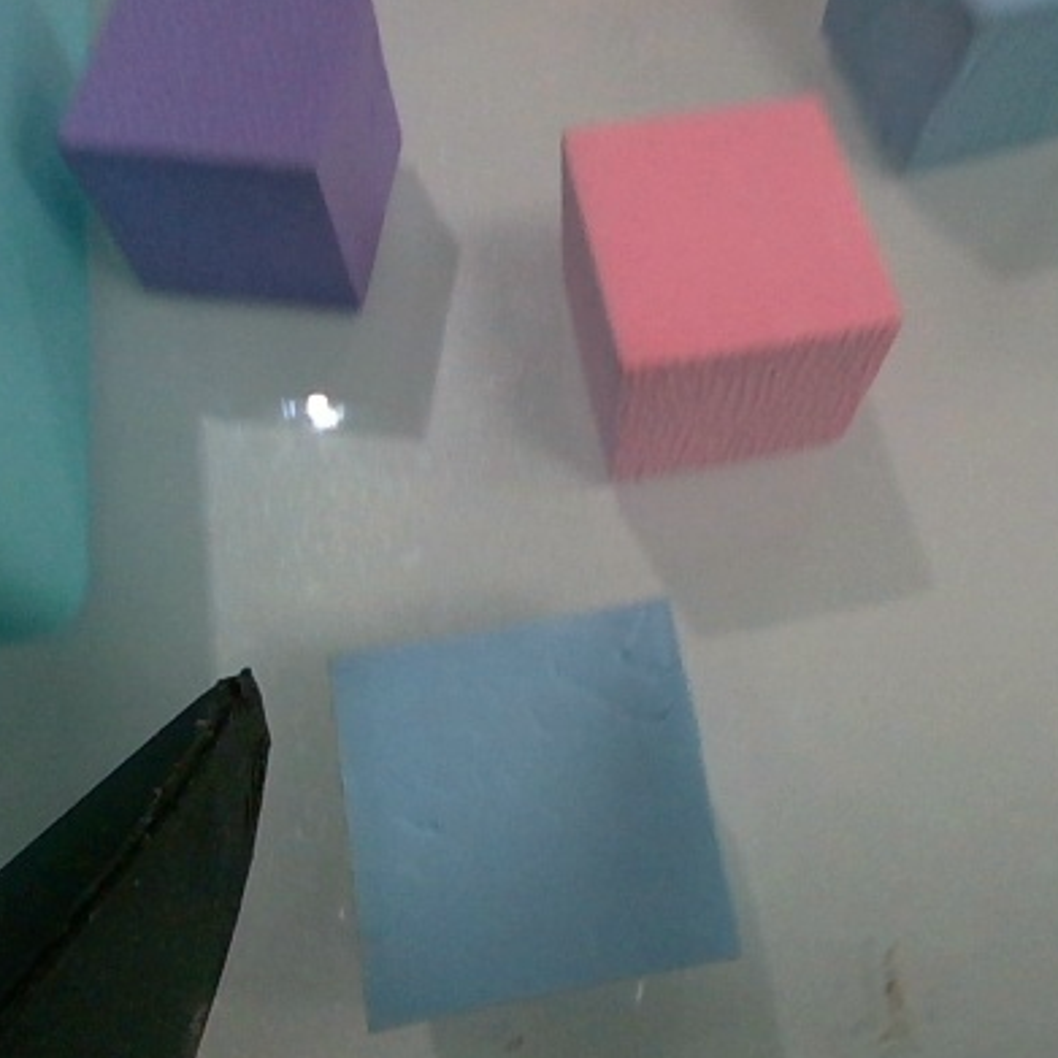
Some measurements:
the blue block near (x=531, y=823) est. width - 6cm
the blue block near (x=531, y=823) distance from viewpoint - 17cm
